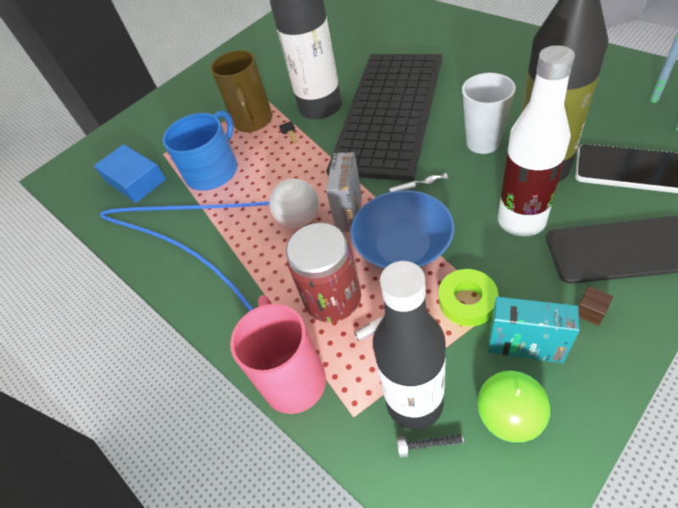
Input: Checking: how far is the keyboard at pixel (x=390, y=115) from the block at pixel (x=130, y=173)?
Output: 16 inches
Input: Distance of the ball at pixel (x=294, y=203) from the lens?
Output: 25 inches
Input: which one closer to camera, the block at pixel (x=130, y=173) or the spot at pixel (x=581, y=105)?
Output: The spot at pixel (x=581, y=105)
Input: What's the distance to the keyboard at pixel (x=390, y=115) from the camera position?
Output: 30 inches
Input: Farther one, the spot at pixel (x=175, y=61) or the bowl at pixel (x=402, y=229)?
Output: The spot at pixel (x=175, y=61)
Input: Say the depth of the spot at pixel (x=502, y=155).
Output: 28 inches
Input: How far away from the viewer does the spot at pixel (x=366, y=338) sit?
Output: 22 inches
